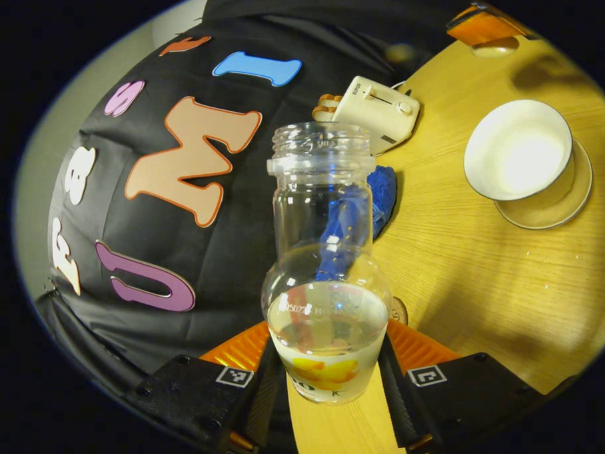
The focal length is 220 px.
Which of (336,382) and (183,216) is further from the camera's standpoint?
(183,216)

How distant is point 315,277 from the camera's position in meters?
0.08

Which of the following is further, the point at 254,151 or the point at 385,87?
the point at 254,151

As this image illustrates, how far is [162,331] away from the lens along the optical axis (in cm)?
50.6

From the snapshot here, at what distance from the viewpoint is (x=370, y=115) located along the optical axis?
307 mm

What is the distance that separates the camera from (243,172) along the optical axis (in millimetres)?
471

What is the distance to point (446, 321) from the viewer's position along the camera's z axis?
0.469 ft

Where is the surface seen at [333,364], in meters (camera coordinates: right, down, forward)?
(0.012, 0.070, 0.076)

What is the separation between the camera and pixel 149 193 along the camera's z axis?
439 millimetres

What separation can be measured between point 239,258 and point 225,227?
9.1cm

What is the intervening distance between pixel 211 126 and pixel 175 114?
13.3 cm

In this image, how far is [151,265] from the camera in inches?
18.30

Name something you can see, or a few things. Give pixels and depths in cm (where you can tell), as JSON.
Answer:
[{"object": "teacup", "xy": [520, 151]}, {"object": "table", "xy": [503, 285], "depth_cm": 10.3}, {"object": "water bottle", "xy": [325, 265]}]

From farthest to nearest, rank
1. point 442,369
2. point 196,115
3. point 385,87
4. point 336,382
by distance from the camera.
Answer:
point 196,115
point 385,87
point 336,382
point 442,369

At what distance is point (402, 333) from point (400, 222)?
22.0 cm

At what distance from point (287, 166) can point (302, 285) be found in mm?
53

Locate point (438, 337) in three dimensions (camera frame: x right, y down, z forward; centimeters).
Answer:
(12.1, 11.6, 14.2)

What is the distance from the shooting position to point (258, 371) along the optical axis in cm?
7.3
